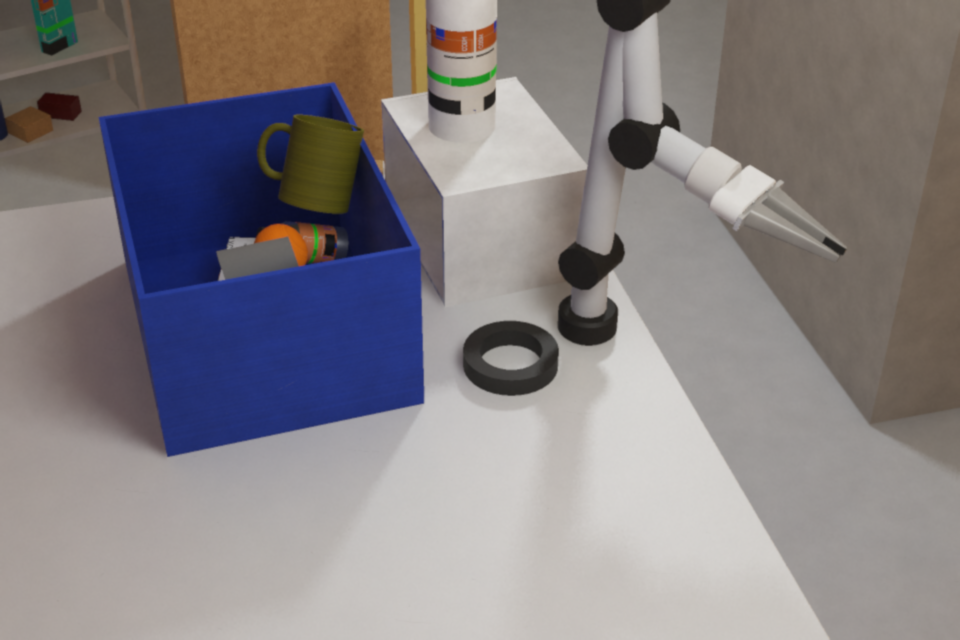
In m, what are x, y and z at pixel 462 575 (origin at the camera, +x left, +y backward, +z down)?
(0.018, -1.427, 0.261)

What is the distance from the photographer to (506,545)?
1.460m

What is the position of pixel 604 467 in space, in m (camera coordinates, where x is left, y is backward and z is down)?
(-0.138, -1.554, 0.164)

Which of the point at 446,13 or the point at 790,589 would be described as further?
the point at 446,13

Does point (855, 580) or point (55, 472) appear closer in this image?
point (55, 472)

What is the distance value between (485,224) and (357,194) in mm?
169

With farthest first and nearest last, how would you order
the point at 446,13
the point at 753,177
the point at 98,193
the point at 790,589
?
1. the point at 98,193
2. the point at 446,13
3. the point at 753,177
4. the point at 790,589

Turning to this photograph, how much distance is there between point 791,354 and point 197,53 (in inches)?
57.32

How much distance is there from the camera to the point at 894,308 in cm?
257.0

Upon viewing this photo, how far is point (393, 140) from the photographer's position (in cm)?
191.9

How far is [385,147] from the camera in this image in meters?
1.921

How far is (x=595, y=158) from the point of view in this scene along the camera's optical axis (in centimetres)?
157.8

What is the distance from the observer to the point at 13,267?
1.859 metres

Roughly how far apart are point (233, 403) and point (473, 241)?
0.380 metres

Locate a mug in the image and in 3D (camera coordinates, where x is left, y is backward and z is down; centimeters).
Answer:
(315, 162), at (19.5, -165.5, -18.6)

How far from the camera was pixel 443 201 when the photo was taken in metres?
1.693

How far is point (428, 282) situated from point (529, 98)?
0.289 meters

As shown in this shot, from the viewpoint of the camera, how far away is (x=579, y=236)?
165.7 centimetres
